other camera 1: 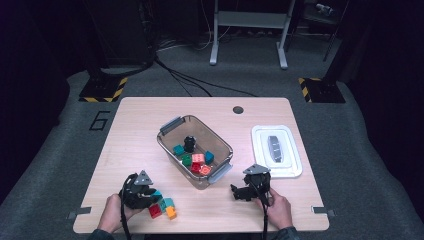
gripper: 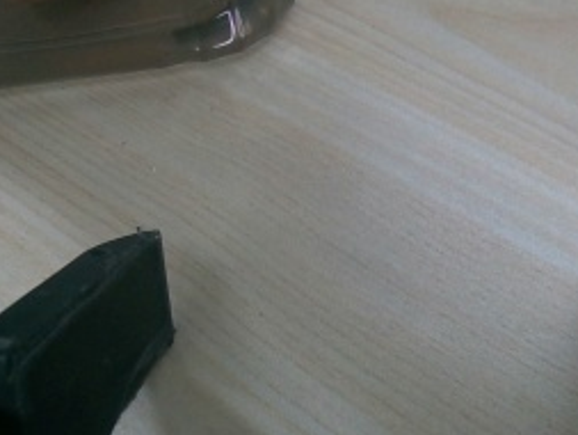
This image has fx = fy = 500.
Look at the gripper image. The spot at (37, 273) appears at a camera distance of 113 mm.
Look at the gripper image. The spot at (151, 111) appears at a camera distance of 130 mm.
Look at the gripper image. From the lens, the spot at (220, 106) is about 128 mm away.
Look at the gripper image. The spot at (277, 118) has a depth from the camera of 124 mm.
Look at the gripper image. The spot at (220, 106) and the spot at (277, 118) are 15 mm apart.
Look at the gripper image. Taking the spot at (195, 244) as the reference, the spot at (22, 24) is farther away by 34 mm.
